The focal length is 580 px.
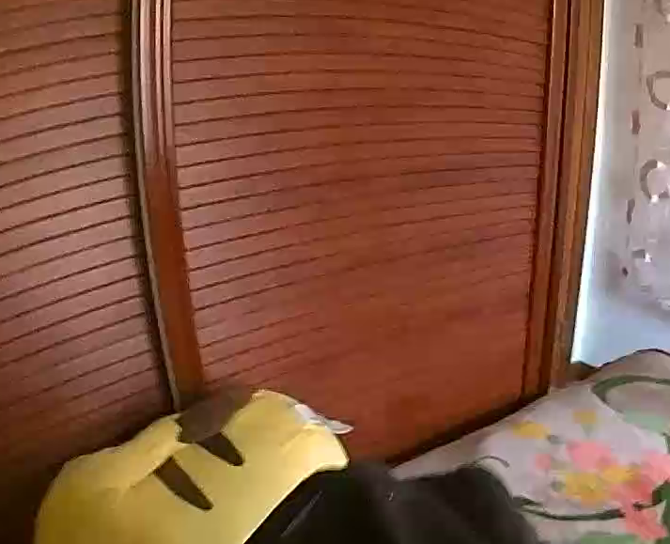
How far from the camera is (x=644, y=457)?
31.35 inches

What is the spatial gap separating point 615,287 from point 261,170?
1.45 m

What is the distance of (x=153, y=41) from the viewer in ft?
2.31

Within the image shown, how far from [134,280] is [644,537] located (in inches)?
30.94

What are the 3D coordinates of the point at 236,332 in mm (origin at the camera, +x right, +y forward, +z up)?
(-148, 864, -85)

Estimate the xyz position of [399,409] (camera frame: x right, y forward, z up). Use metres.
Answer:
(0.123, 1.082, -0.261)

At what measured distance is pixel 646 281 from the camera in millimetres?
1707

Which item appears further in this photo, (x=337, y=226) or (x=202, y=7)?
(x=337, y=226)

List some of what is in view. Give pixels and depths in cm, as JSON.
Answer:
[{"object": "wooden wardrobe doors", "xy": [320, 169], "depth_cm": 87.8}]

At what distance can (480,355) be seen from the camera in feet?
3.87

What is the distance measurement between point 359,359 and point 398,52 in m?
0.53

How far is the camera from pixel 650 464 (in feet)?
2.56

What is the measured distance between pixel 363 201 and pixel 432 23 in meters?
0.33

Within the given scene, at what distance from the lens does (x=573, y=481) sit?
776mm

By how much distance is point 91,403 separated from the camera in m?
0.77

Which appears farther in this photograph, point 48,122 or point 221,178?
point 221,178

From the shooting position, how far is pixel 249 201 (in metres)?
0.83

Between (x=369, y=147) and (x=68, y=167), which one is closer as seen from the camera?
(x=68, y=167)
